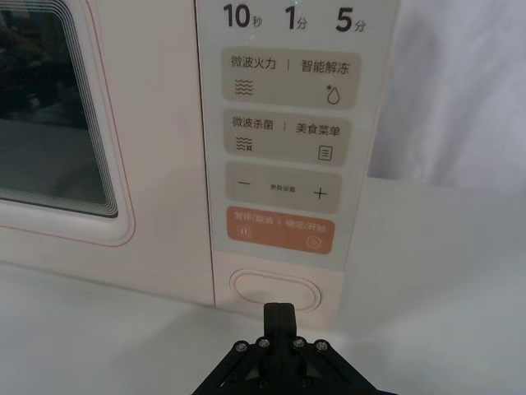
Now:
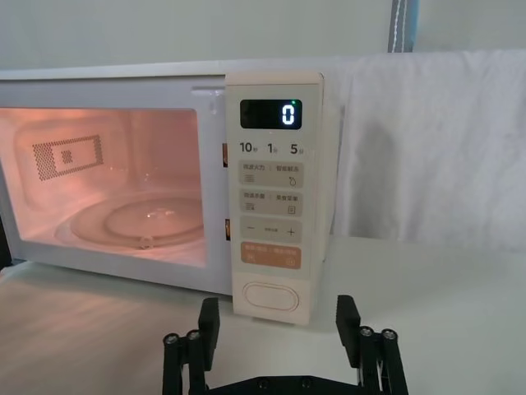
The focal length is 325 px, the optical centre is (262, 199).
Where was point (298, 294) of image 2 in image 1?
[322, 289]
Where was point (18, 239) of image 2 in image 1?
out of view
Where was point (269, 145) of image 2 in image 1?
[290, 10]
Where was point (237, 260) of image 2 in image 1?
[221, 234]
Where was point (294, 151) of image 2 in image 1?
[345, 24]
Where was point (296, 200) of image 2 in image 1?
[336, 134]
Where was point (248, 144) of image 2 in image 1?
[242, 8]
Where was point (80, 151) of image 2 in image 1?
out of view
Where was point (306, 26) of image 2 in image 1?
out of view
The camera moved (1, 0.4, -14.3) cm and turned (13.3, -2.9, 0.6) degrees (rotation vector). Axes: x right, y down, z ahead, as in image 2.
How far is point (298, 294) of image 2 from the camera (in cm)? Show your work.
Match in image 1: (322, 289)
Lens distortion: small
With the camera's turn undone = (322, 289) rotated by (-13.3, 2.9, -0.6) degrees = (348, 378)
Parallax in y = 378 − 294 = 84 px
Pixels from centre = 378 − 199 = 179 px
Depth = (focal length × move down − pixels from centre × move ahead) ÷ parallax = (325 × 0.4 − 179 × (-14.3)) ÷ 84 = (130 − (-2559.7)) ÷ 84 = 2689.7 ÷ 84 = 32.0 cm
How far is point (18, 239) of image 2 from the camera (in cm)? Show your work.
Match in image 1: out of view, so can't triangulate
Estimated depth ≈ 44.3 cm
